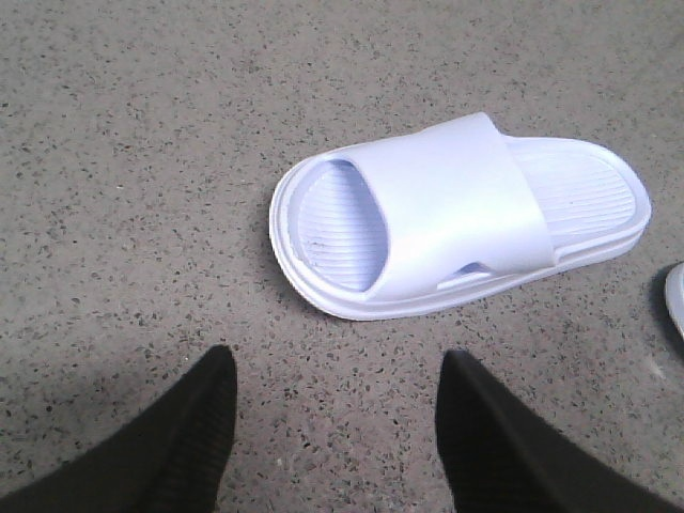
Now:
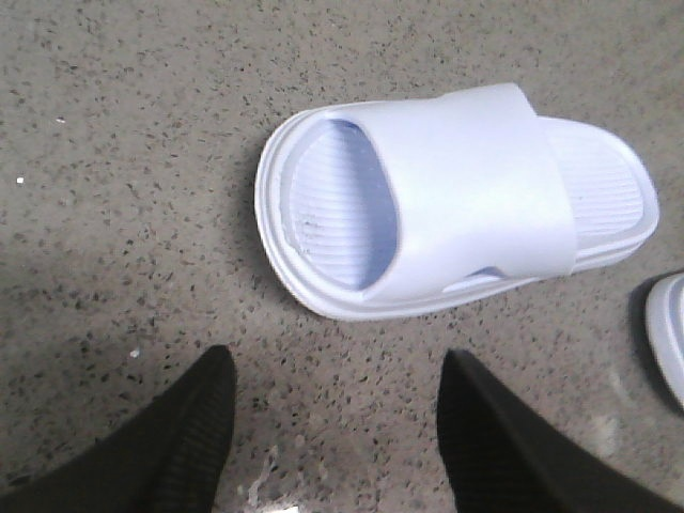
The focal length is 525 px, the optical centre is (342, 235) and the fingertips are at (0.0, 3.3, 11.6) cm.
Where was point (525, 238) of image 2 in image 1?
[501, 236]
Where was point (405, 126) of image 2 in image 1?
[388, 157]
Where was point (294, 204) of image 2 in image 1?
[302, 229]
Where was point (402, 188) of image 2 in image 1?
[387, 206]
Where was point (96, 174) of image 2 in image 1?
[149, 224]
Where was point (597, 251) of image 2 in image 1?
[589, 246]
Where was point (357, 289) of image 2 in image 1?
[361, 291]
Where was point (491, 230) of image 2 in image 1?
[468, 231]
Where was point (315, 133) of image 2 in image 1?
[317, 172]
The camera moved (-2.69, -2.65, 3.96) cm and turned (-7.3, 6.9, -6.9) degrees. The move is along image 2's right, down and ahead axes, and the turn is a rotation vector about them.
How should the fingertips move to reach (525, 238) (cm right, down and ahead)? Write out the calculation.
In image 1: (501, 236)
Lens distortion: small
With the camera's turn undone = (501, 236) rotated by (7.3, -6.9, 6.9) degrees = (438, 185)
Disparity in x = 438 − 525 = -87 px
Pixels from centre = 438 − 342 = 96 px
Depth = (focal length × move right − pixels from centre × move ahead) / disparity = (525 × (-2.69) − 96 × 3.96) / (-87) = (-1412.25 − 380.16) / (-87) = -1792.41 / (-87) = 20.6 cm
Right of the camera = (x − centre x) × depth / focal length = (525 − 342) × 20.6 / 525 = 7.2 cm
Down from the camera = (y − centre y) × depth / focal length = (238 − 235) × 20.6 / 525 = 0.1 cm
From the fingertips = (right, down, depth) − fingertips = (7.2, 0.1, 20.6) − (0.0, 3.3, 11.6) = (7.2, -3.2, 9.0) cm
If I closed now, would that point be between the fingertips? no
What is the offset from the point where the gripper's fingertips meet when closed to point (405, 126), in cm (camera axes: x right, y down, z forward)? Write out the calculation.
In image 1: (388, 157)
Lens distortion: small
With the camera's turn undone = (388, 157) rotated by (7.3, -6.9, 6.9) degrees = (338, 90)
Disparity in x = 338 − 405 = -67 px
Pixels from centre = 338 − 342 = -4 px
Depth = (focal length × move right − pixels from centre × move ahead) / disparity = (525 × (-2.69) − (-4) × 3.96) / (-67) = (-1412.25 − (-15.84)) / (-67) = -1396.41 / (-67) = 20.8 cm
Right of the camera = (x − centre x) × depth / focal length = (405 − 342) × 20.8 / 525 = 2.5 cm
Down from the camera = (y − centre y) × depth / focal length = (126 − 235) × 20.8 / 525 = -4.3 cm
From the fingertips = (right, down, depth) − fingertips = (2.5, -4.3, 20.8) − (0.0, 3.3, 11.6) = (2.5, -7.6, 9.2) cm
If I closed now, would that point be between the fingertips? no
